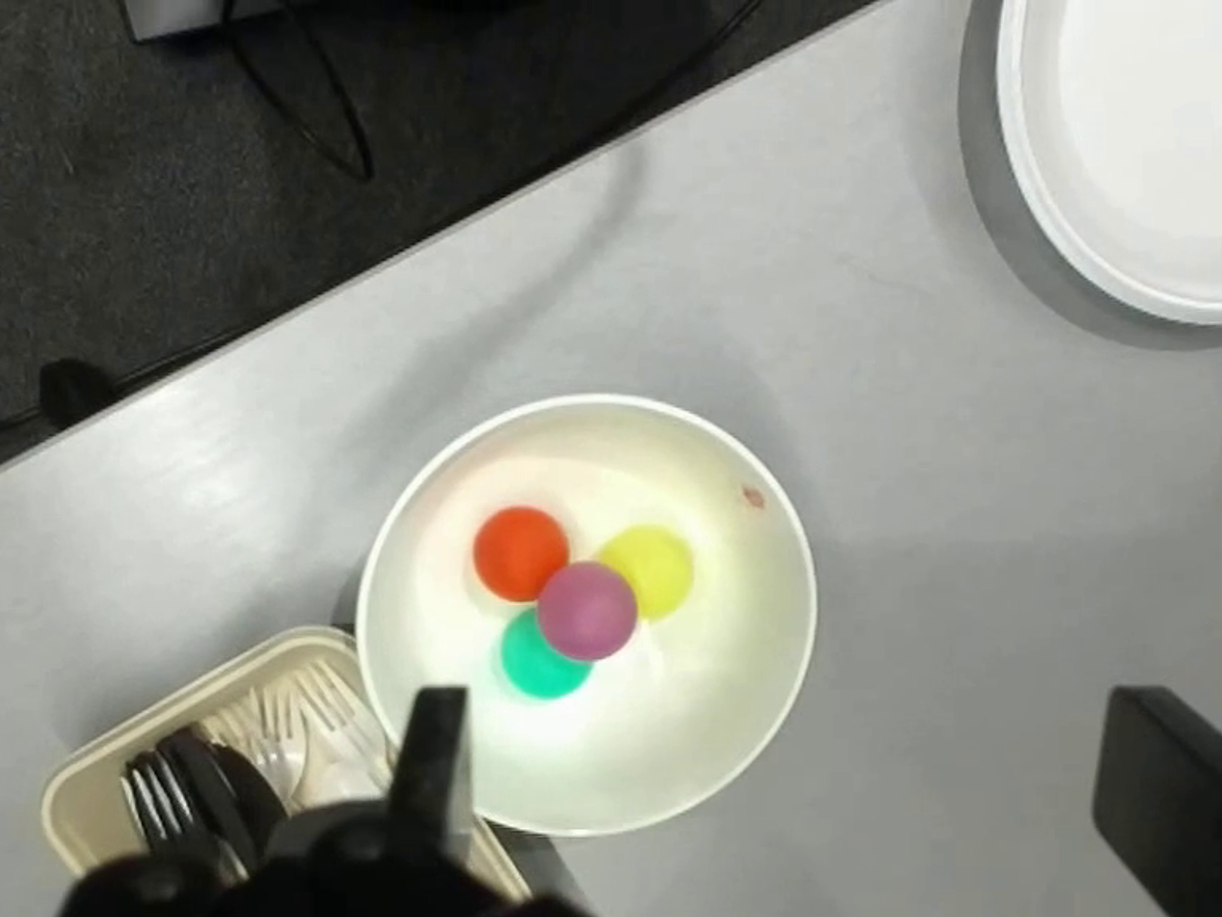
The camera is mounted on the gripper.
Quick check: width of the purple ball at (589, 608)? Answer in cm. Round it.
4cm

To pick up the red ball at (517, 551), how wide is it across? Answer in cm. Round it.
4cm

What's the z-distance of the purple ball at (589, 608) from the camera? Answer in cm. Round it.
47cm

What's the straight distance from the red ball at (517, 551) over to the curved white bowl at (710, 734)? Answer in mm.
111mm

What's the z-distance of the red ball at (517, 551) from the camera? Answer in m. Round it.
0.48m

